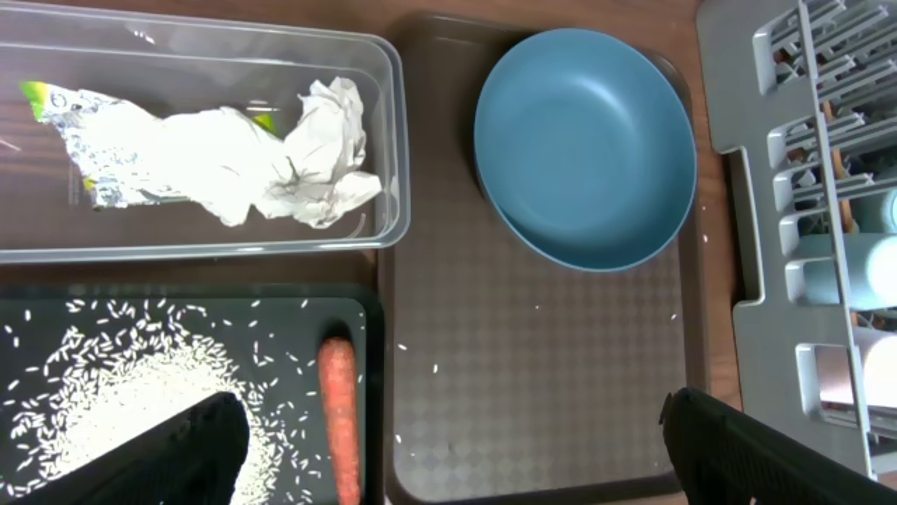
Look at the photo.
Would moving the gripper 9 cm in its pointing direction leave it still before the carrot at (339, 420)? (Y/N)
Y
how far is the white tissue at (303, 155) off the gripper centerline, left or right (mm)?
Left 104 mm
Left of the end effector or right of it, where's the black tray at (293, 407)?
Left
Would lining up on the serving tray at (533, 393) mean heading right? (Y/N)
Y
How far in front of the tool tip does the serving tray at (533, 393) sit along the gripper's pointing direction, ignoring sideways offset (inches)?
Roughly 8.8 in
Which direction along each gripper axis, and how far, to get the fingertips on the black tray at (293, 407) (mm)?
Left 115 mm / down 176 mm / forward 178 mm
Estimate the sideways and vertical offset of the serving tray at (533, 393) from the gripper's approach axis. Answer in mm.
Right 70 mm / down 204 mm
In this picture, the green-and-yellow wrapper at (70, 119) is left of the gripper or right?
Left
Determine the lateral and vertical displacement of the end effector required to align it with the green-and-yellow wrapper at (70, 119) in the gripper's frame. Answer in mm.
Left 235 mm / up 24 mm
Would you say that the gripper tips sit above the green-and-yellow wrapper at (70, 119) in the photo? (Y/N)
N
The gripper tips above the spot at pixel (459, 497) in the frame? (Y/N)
Y
